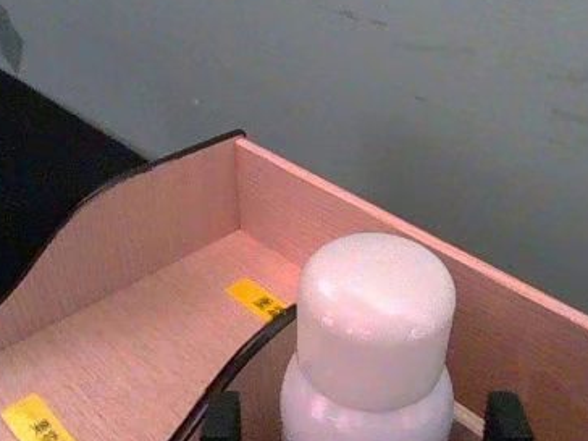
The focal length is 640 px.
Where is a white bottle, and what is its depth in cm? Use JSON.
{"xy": [367, 388], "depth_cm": 13.9}
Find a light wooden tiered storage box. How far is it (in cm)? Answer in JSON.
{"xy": [120, 323], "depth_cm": 27.9}
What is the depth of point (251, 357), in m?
0.207
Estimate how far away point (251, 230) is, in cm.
33.3
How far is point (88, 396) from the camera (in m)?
0.245
